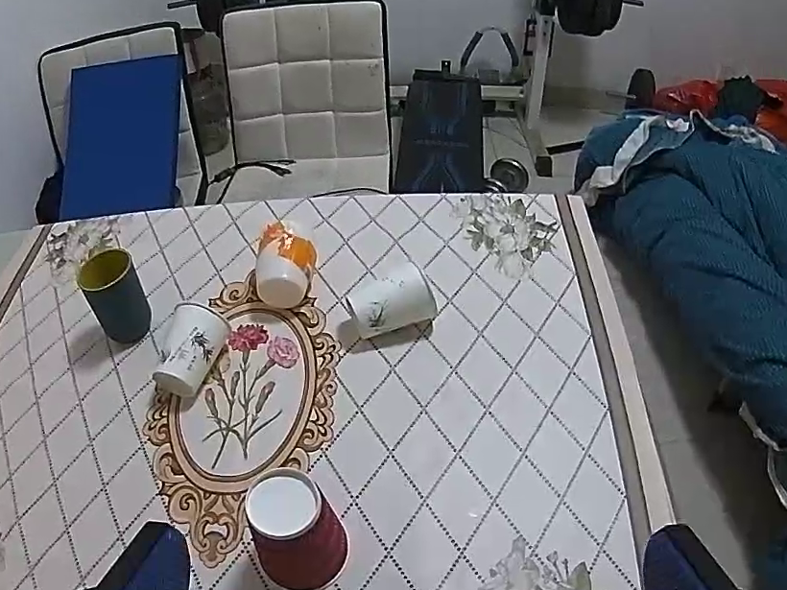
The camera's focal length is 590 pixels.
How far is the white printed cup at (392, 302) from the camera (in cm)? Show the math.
Actual span ≈ 9.0 cm
Opposite edges: (354, 321), (428, 286)
Span in pixels = √((428 - 354)² + (321 - 286)²) = 82 px
Distance from the camera = focal length · actual span / span in pixels = 590 · 9.0 / 82 = 64.8 cm
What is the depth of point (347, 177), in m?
1.405
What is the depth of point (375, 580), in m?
0.513
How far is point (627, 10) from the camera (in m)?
2.095
